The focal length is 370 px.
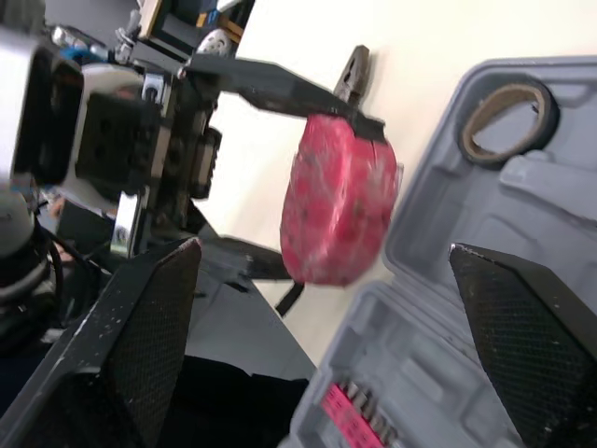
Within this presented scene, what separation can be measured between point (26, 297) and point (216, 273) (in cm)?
19.6

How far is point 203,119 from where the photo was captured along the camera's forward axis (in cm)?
17.3

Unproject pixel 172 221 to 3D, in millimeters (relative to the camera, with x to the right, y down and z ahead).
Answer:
(-60, -3, 173)

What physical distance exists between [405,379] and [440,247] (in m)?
0.070

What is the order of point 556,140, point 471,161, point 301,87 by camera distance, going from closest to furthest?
point 301,87 < point 556,140 < point 471,161

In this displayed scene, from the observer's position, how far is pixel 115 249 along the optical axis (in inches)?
5.95

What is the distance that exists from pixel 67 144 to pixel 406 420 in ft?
0.626

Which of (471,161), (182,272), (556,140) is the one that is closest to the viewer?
(182,272)

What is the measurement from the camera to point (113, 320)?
5.9 centimetres

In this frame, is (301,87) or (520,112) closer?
(301,87)

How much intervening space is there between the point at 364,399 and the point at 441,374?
4.9cm

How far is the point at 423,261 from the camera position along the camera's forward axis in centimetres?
19.7

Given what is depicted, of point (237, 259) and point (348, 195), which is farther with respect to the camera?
point (237, 259)

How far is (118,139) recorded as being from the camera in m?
0.137

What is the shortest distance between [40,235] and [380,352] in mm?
235

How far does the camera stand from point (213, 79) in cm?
15.0

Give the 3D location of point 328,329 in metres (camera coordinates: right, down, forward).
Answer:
(0.020, 0.069, 0.252)

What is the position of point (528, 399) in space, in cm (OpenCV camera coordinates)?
(4.4, 3.2, 6.9)

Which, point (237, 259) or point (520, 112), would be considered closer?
point (237, 259)

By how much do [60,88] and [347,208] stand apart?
9.8cm

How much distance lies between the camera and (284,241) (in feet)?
0.454

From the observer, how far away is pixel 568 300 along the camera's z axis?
0.066 meters

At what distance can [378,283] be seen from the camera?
203mm
